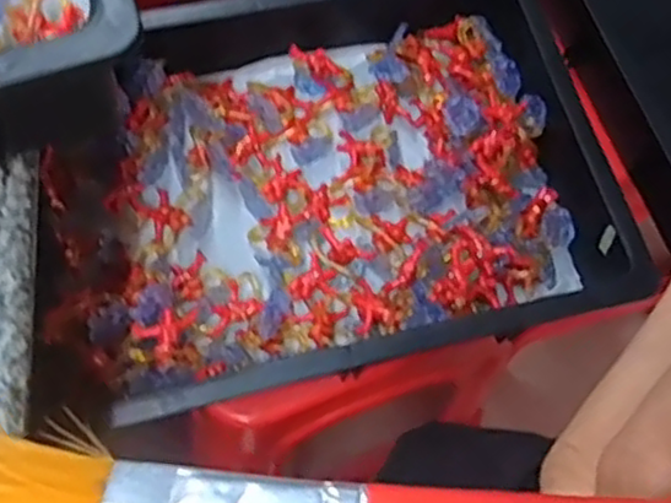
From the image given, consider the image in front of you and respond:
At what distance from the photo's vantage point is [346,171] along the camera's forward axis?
655 mm

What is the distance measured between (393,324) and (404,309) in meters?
0.03

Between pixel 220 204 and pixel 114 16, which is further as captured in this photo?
pixel 220 204

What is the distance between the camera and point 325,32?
717 millimetres

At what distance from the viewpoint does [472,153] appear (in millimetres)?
641

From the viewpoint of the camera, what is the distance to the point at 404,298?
62.0 centimetres

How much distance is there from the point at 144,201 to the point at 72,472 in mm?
562

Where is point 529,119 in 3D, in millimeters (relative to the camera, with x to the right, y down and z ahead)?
(161, -111, 649)

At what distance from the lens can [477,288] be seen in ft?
1.98

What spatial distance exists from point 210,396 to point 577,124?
34.2 cm

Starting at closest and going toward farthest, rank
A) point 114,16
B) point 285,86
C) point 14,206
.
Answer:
point 114,16
point 14,206
point 285,86

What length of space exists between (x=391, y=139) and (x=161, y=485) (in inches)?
12.82

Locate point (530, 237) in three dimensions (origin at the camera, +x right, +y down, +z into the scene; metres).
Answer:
(0.155, -0.013, 0.627)

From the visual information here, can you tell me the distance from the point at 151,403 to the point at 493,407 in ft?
2.26

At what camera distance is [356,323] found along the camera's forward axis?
614mm

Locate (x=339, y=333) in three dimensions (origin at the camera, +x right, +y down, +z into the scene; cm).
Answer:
(0.3, 6.1, 61.0)

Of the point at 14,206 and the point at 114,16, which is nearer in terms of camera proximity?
the point at 114,16

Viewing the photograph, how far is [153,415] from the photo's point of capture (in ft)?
1.70

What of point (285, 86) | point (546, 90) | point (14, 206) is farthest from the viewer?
point (285, 86)

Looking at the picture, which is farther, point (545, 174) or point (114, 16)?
point (545, 174)

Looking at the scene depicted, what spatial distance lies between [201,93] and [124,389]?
10.05 inches

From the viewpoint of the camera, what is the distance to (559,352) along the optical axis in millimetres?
1059

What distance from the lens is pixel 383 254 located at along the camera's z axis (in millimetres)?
631
